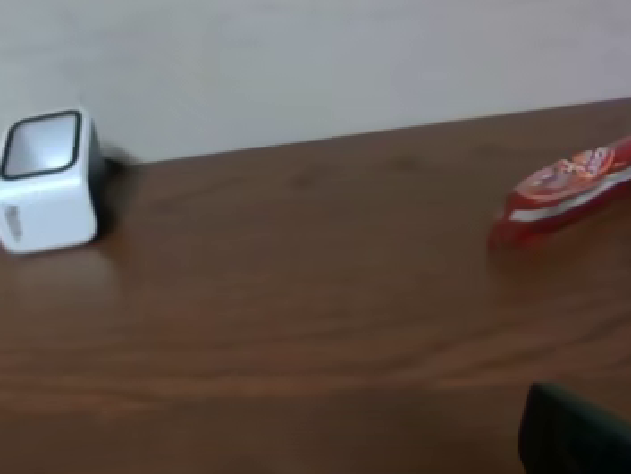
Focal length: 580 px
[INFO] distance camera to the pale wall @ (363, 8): 55 cm
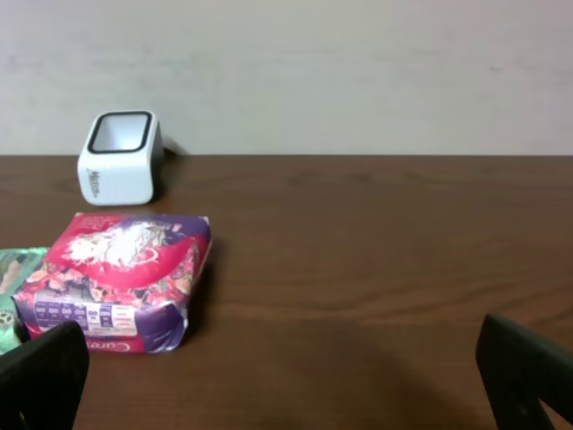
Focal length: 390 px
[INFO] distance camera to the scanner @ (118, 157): 45 cm
